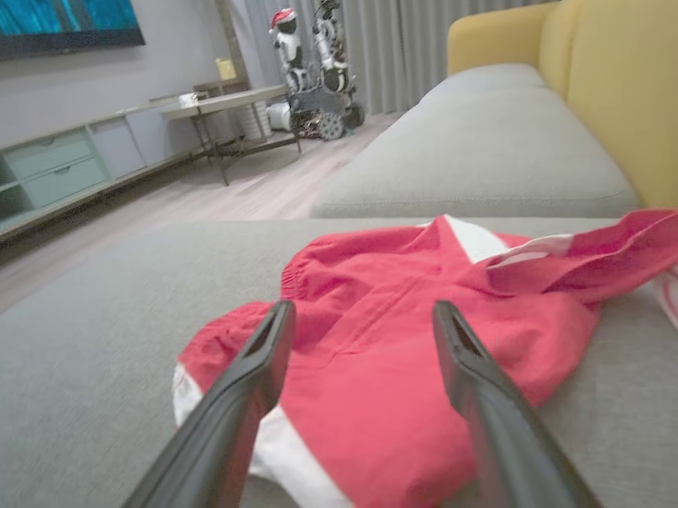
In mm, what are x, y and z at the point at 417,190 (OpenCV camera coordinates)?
(137, -111, 611)

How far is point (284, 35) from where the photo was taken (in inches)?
131.05

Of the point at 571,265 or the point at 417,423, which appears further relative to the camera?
the point at 571,265

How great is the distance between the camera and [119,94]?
8.276 feet

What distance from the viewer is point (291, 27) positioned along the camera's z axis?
332.6 cm

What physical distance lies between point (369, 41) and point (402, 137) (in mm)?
3026

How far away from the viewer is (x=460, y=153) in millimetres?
668

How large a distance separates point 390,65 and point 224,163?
6.055 feet

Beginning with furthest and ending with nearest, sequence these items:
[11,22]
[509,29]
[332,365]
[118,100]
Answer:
[118,100], [509,29], [11,22], [332,365]

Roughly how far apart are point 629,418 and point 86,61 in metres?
3.059

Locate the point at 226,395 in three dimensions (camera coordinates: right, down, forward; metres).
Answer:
(-0.025, 0.032, 0.077)

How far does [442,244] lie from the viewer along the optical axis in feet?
1.017

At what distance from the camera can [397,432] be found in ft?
0.458

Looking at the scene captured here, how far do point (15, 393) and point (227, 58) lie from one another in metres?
3.642

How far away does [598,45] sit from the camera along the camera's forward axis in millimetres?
880

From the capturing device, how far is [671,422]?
0.499 feet

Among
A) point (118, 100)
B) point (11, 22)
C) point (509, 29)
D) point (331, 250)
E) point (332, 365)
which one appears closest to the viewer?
point (332, 365)

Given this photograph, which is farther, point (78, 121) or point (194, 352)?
point (78, 121)

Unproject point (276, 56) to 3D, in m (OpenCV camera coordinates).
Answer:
(-0.619, -1.982, 3.699)

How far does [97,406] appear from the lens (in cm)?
25.5

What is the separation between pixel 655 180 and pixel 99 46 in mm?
2980

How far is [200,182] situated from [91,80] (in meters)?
0.931

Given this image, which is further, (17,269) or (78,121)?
(78,121)
